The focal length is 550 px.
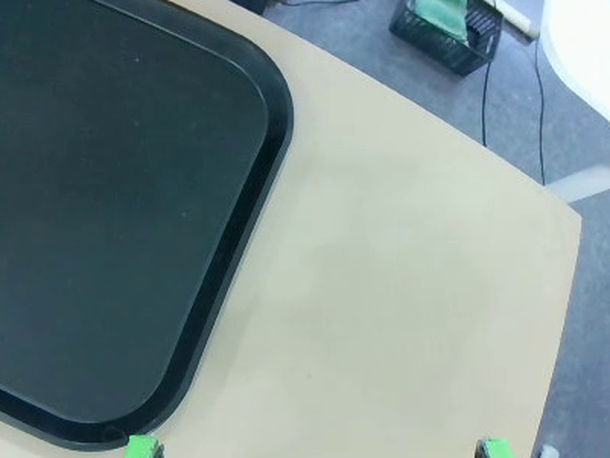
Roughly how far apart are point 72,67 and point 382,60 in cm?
127.7

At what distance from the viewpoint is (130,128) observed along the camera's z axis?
316 millimetres

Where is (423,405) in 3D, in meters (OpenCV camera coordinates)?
(0.078, 0.116, 0.343)

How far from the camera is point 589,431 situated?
1.44 m

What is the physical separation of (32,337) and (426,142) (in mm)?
292

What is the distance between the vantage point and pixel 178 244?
0.31 m

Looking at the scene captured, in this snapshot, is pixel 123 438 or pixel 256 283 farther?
pixel 256 283

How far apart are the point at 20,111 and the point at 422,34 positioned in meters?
1.37

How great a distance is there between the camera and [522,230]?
40.5cm

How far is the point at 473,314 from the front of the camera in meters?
0.37

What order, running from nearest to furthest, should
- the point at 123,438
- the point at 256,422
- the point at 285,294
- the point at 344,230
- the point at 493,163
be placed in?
the point at 123,438
the point at 256,422
the point at 285,294
the point at 344,230
the point at 493,163

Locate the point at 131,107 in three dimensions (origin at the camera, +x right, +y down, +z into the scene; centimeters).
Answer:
(-10.6, -7.5, 31.9)

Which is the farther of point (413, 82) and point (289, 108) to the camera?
point (413, 82)

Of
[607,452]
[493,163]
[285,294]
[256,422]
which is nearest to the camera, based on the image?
[256,422]

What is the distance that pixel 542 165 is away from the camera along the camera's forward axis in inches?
63.26

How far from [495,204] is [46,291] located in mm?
317

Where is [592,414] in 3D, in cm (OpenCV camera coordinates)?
(88.6, 55.7, 145.6)

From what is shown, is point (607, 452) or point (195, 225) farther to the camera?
point (607, 452)

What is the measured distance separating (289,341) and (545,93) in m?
1.67

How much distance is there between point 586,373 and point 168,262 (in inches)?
61.56

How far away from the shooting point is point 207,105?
1.101 ft

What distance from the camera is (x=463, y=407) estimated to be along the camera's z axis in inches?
13.90

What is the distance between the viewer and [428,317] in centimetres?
35.9
